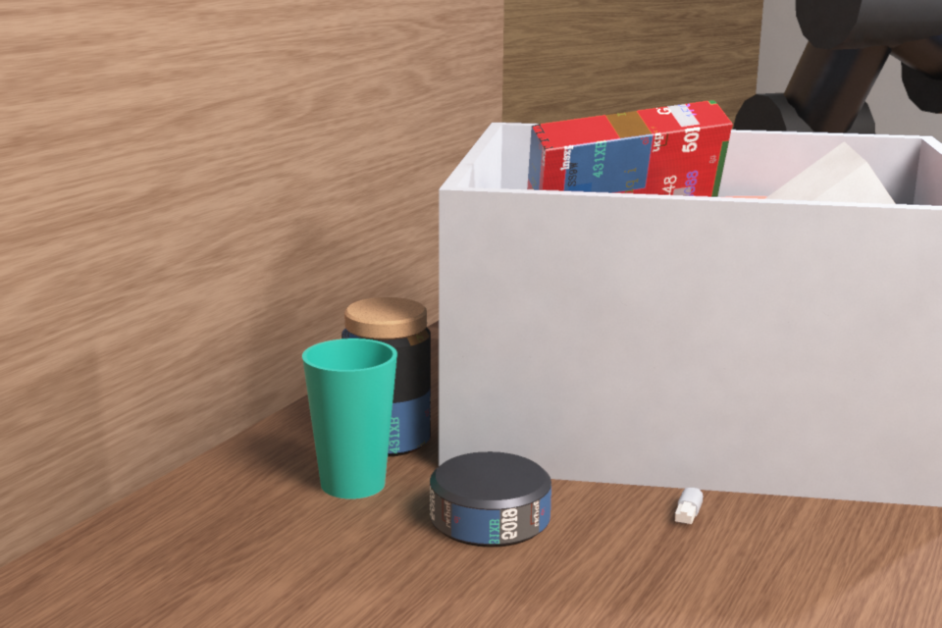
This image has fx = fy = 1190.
Q: Camera distance of the box @ (634,152)?
(A) 93.2 centimetres (B) 230.2 centimetres (C) 361.9 centimetres (D) 146.5 centimetres
A: (A) 93.2 centimetres
Q: Estimate the camera's range to the spot at pixel (130,76).
(A) 123.3 centimetres (B) 188.7 centimetres
A: (A) 123.3 centimetres
Q: Tell me the distance from the viewpoint to the cup @ (350,413).
(A) 175.7 centimetres (B) 254.4 centimetres (C) 121.3 centimetres (D) 83.8 centimetres
A: (D) 83.8 centimetres
Q: Could you estimate how far the plug @ (689,505) is from the camera?
(A) 259.9 centimetres (B) 83.5 centimetres (C) 147.3 centimetres (D) 458.8 centimetres
A: (B) 83.5 centimetres
Q: Tell me if the can @ (490,498) is nearer to the camera than 100 centimetres.
(A) No (B) Yes
A: (B) Yes
Q: Give me the range from the camera to the spot at pixel (613,347).
(A) 185.3 centimetres (B) 86.1 centimetres
A: (B) 86.1 centimetres
Q: What's the length of the vector from the plug @ (689,505) to the can @ (490,498)?
(A) 25.3 centimetres (B) 14.7 centimetres
A: (B) 14.7 centimetres
